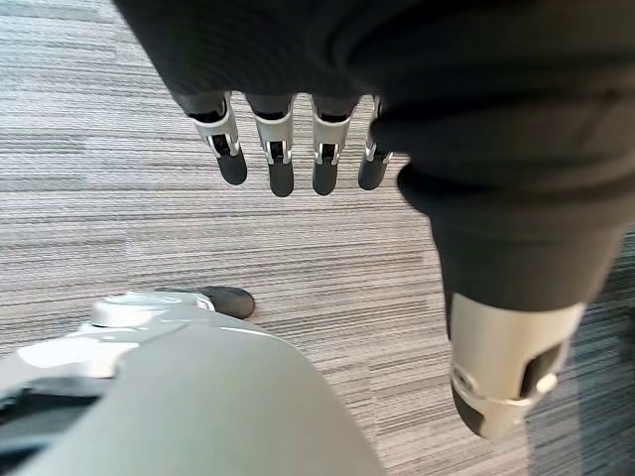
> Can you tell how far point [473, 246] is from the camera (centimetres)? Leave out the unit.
6.1
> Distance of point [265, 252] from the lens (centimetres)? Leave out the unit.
58.2
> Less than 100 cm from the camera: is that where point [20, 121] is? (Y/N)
Y
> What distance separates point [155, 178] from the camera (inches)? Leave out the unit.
21.2
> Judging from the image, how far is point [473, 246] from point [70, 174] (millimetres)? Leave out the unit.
637
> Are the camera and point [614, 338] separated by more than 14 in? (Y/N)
Y
